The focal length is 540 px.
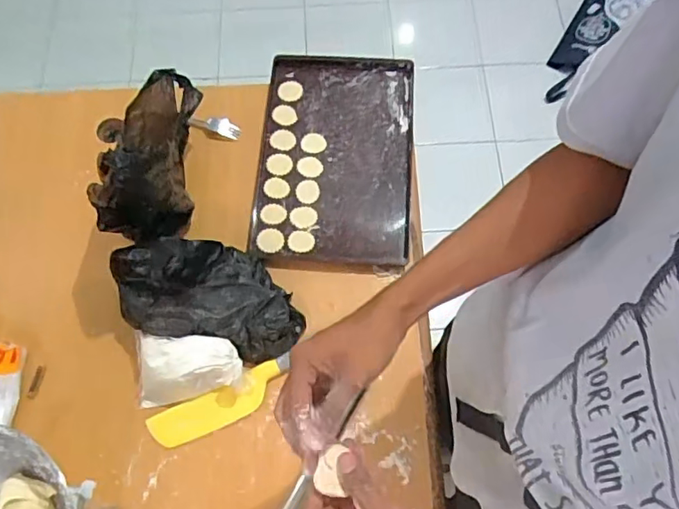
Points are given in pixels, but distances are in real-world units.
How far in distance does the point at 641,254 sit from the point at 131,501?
2.156 ft

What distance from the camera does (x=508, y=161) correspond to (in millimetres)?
1814

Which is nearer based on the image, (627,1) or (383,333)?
(383,333)

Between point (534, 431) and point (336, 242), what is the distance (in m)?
0.461

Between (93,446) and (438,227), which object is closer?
(93,446)

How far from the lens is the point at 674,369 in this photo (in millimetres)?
309

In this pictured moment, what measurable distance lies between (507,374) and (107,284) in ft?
1.895

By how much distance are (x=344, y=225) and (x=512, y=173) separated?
45.13 inches

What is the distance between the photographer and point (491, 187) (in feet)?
5.756

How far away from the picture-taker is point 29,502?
0.554 meters

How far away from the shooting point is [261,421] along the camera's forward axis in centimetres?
74.0

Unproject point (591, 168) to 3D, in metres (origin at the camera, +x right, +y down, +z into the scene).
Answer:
(0.201, -0.069, 0.434)

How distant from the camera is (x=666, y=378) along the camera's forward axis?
317 mm

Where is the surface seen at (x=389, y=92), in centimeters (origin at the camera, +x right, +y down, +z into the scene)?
(8.6, -27.6, 92.7)

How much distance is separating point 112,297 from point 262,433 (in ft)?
0.956

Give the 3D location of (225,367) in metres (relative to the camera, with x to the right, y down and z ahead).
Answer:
(-0.152, 0.152, 0.731)

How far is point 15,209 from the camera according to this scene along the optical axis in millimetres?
835

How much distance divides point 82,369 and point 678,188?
29.28 inches

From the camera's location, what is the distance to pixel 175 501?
2.291 ft

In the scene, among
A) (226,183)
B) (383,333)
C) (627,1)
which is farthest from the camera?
(627,1)

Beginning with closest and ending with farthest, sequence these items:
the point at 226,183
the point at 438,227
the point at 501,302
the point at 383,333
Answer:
the point at 383,333, the point at 501,302, the point at 226,183, the point at 438,227

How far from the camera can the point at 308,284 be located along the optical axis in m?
0.802

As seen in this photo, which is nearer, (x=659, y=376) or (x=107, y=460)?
(x=659, y=376)
